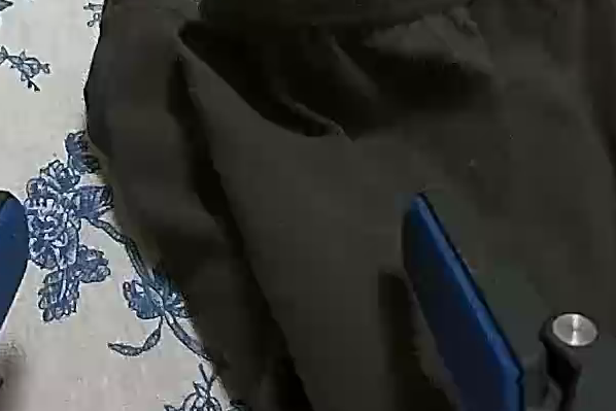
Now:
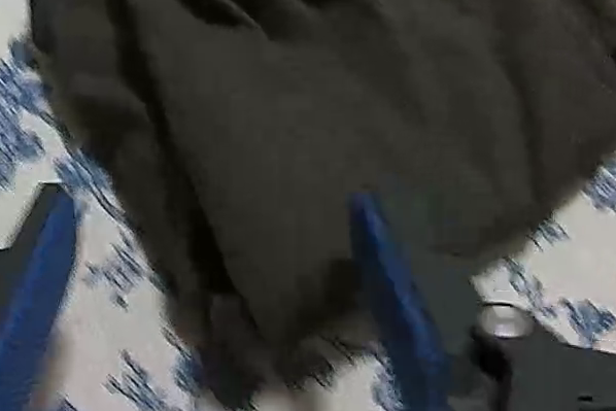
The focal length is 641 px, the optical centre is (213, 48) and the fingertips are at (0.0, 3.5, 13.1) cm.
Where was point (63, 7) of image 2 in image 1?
[121, 99]
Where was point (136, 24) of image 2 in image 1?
[206, 134]
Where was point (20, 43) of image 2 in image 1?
[76, 140]
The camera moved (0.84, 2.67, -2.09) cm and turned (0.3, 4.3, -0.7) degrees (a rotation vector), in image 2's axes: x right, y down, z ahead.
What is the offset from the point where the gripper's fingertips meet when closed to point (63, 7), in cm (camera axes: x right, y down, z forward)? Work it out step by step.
Match in image 1: (121, 99)
Lens distortion: small
Corrected for the turn = (121, 99) rotated by (-0.3, -4.3, 0.7) degrees = (71, 102)
Shift in y = 102 - 7 = 95 px
Pixels from centre = 102 - 48 = 54 px
Depth = (focal length × move down - pixels from centre × move ahead) / shift = (641 × 2.67 - 54 × (-2.09)) / 95 = (1711.47 - (-112.86)) / 95 = 1824.33 / 95 = 19.2 cm
Right of the camera = (x - centre x) × depth / focal length = (63 - 213) × 19.2 / 641 = -4.5 cm
Down from the camera = (y - centre y) × depth / focal length = (7 - 48) × 19.2 / 641 = -1.2 cm
Offset = (right, down, depth) - fingertips = (-4.5, -1.2, 19.2) - (0.0, 3.5, 13.1) = (-4.5, -4.7, 6.1) cm
Between the fingers? no
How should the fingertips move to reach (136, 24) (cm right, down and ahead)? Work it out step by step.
Match in image 1: (206, 134)
Lens distortion: small
Corrected for the turn = (206, 134) rotated by (-0.3, -4.3, 0.7) degrees = (157, 137)
Shift in y = 137 - 24 = 113 px
Pixels from centre = 137 - 48 = 89 px
Depth = (focal length × move down - pixels from centre × move ahead) / shift = (641 × 2.67 - 89 × (-2.09)) / 113 = (1711.47 - (-186.01)) / 113 = 1897.48 / 113 = 16.8 cm
Right of the camera = (x - centre x) × depth / focal length = (136 - 213) × 16.8 / 641 = -2.0 cm
Down from the camera = (y - centre y) × depth / focal length = (24 - 48) × 16.8 / 641 = -0.6 cm
Offset = (right, down, depth) - fingertips = (-2.0, -0.6, 16.8) - (0.0, 3.5, 13.1) = (-2.0, -4.1, 3.7) cm
Between the fingers? no
